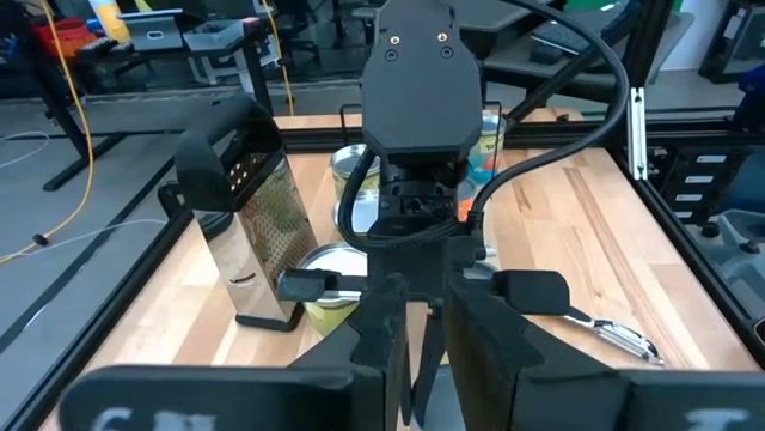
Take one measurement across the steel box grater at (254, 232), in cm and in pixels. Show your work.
Real size ≈ 24.9 cm
Edges: (212, 110), (287, 329)
Size in the image = √((287 − 212)² + (329 − 110)²) = 231 px
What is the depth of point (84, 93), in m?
3.439
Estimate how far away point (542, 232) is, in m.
0.550
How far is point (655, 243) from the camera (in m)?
0.519
